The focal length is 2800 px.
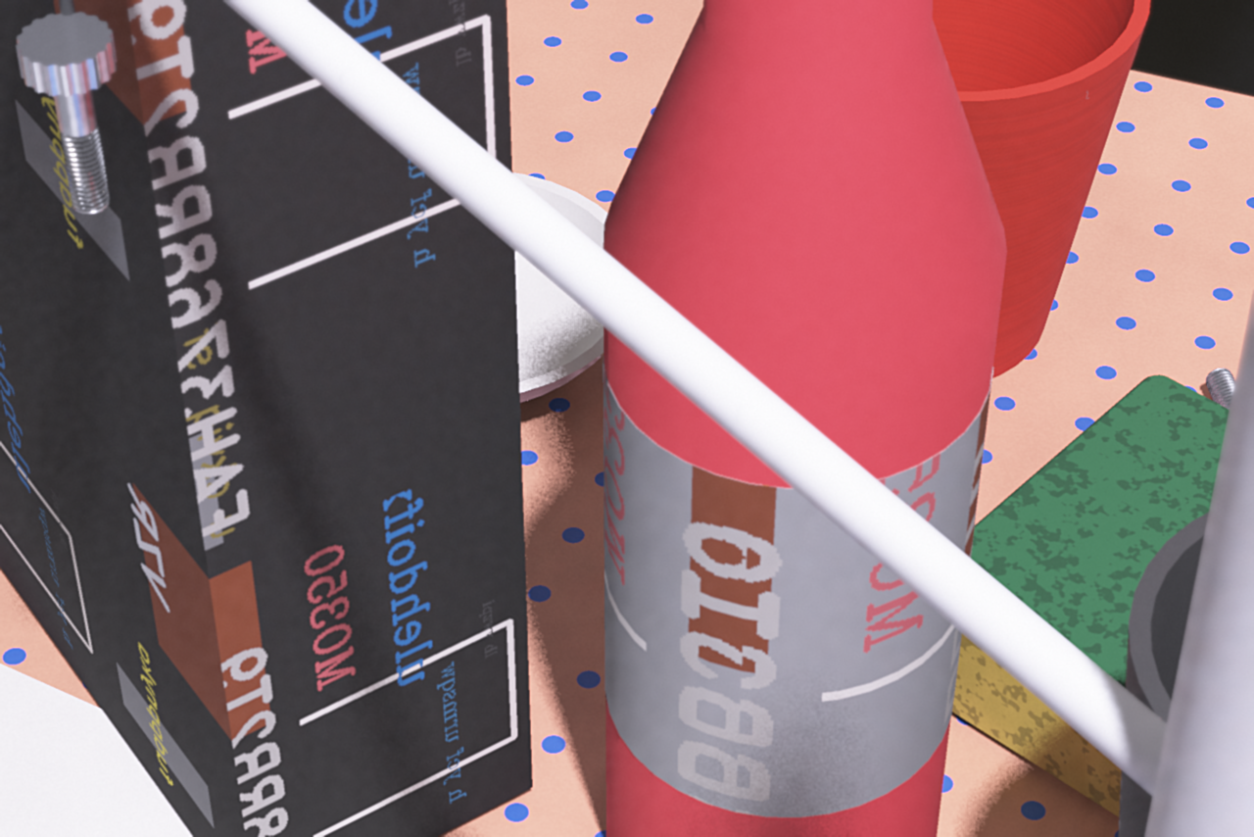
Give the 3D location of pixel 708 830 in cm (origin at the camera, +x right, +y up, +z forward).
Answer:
(1.4, -6.9, 46.7)

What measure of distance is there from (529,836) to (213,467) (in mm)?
122

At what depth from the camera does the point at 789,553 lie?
1.373 ft

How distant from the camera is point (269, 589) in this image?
44.1cm

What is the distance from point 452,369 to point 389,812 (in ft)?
0.319

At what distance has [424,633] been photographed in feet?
1.540

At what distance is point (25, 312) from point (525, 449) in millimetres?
146

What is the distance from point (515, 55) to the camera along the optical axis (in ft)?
2.258

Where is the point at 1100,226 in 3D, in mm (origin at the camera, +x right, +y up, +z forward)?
(108, 44, 639)

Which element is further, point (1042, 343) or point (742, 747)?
point (1042, 343)

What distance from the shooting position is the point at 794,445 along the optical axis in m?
0.283

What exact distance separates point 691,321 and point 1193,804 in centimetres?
15.8

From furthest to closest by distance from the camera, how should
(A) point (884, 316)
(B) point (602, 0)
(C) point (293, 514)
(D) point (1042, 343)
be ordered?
(B) point (602, 0), (D) point (1042, 343), (C) point (293, 514), (A) point (884, 316)

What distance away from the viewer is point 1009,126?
0.538 meters

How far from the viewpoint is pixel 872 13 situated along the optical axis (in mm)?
372

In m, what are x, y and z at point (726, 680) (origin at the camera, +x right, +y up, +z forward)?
(0.016, -0.041, 0.440)

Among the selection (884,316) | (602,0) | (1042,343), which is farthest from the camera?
(602,0)

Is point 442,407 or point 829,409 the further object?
point 442,407

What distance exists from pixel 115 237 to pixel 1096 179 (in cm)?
31.0

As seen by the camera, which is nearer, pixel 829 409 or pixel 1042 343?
pixel 829 409

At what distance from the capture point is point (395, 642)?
466mm

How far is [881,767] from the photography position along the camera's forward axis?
45.8 cm

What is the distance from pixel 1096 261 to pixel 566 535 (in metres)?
0.147
